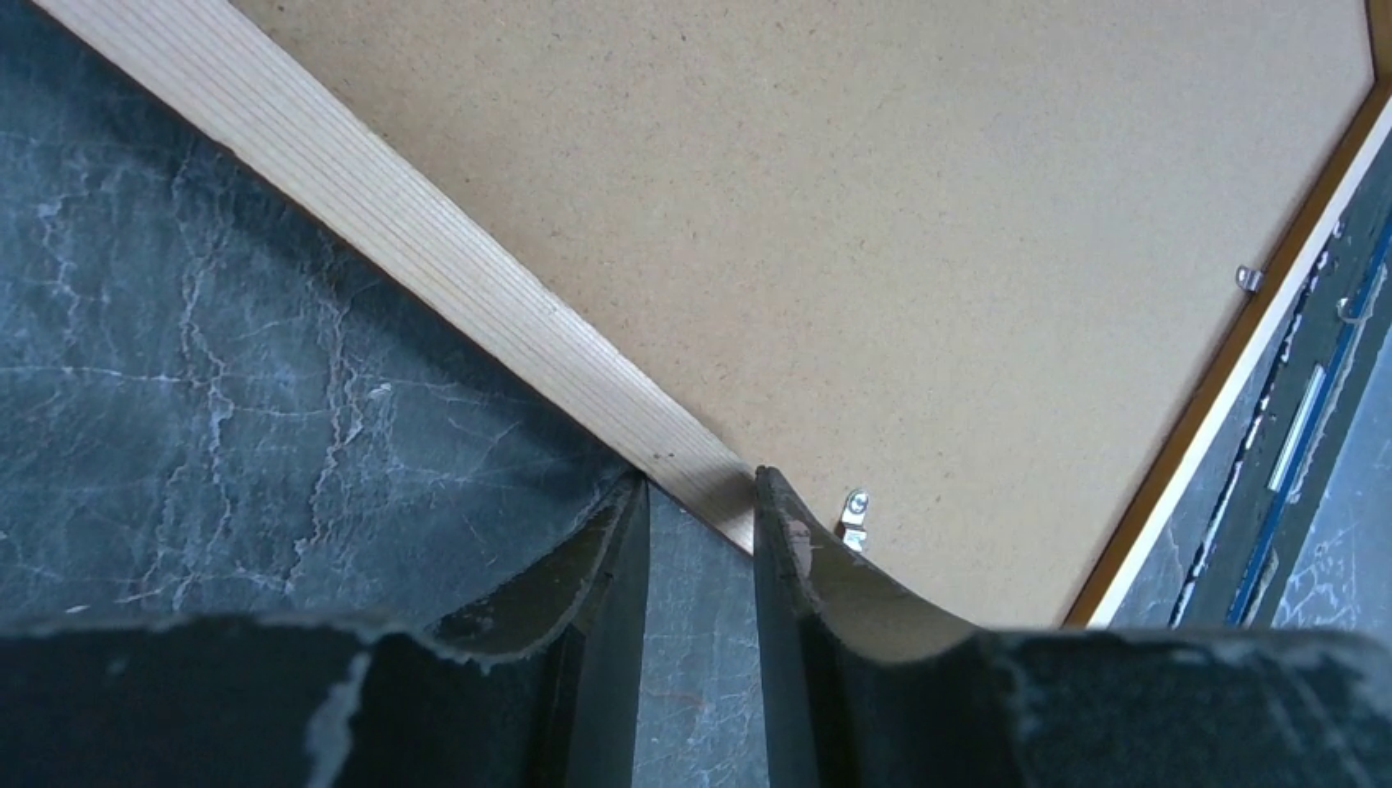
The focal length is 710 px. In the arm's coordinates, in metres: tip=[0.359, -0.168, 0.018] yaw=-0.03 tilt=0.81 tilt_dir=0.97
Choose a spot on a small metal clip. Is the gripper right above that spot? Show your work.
Small metal clip: at (857, 504)
Where the gripper would land: (697, 484)
Offset right in the image ≈ 0.053 m
Offset up in the image ≈ -0.018 m
Image right, in the arm's axes = (cos(yaw), sin(yaw)) = (cos(-0.03), sin(-0.03)) = (1.000, -0.030)
Image up, in the arm's axes = (-sin(yaw), cos(yaw)) = (0.030, 1.000)
Move = offset right · image right + offset up · image up = 0.053 · (1.000, -0.030) + (-0.018) · (0.030, 1.000) = (0.052, -0.020) m
Target = tip + move = (0.359, -0.168) + (0.052, -0.020) = (0.411, -0.188) m
Distance to move = √(0.052² + (-0.020)²) = 0.056 m
Lined up (within 0.02 m)? 0.056 ≥ 0.02, so no
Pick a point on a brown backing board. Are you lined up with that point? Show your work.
Brown backing board: at (902, 225)
Where the gripper would land: (697, 484)
Offset right in the image ≈ 0.060 m
Offset up in the image ≈ 0.053 m
Image right, in the arm's axes = (cos(yaw), sin(yaw)) = (cos(-0.03), sin(-0.03)) = (1.000, -0.030)
Image up, in the arm's axes = (-sin(yaw), cos(yaw)) = (0.030, 1.000)
Move = offset right · image right + offset up · image up = 0.060 · (1.000, -0.030) + 0.053 · (0.030, 1.000) = (0.062, 0.051) m
Target = tip + move = (0.359, -0.168) + (0.062, 0.051) = (0.421, -0.117) m
Distance to move = √(0.062² + 0.051²) = 0.080 m
Lined up (within 0.02 m)? 0.080 ≥ 0.02, so no
